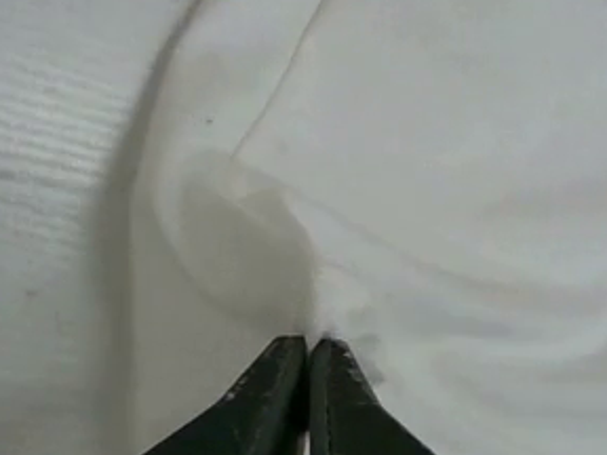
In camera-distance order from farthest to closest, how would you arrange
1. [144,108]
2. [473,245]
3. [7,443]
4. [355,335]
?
[473,245], [355,335], [144,108], [7,443]

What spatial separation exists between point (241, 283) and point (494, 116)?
0.353ft

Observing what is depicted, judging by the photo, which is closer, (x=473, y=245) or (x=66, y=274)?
(x=66, y=274)

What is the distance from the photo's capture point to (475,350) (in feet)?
0.804

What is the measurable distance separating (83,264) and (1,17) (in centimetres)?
5.2

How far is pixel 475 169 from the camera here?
252 mm

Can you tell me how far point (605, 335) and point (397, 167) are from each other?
109 mm

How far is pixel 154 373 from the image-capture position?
0.184m

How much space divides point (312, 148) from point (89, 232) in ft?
0.217

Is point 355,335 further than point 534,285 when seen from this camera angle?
No

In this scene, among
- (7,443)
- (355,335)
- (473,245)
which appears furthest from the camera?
(473,245)

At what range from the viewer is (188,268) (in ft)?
0.627

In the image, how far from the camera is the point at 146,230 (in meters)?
0.185

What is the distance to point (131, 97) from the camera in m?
0.185

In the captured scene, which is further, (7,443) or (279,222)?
(279,222)

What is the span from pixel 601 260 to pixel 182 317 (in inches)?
6.50

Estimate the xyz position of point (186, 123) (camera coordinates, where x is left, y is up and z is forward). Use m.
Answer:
(0.027, 0.024, 0.192)

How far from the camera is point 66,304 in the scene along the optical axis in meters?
0.173

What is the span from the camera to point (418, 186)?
238 mm

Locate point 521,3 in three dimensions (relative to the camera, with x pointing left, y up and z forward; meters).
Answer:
(-0.071, 0.073, 0.268)

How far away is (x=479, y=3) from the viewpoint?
25.7 centimetres

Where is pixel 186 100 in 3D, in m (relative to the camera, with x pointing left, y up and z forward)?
(0.027, 0.029, 0.192)
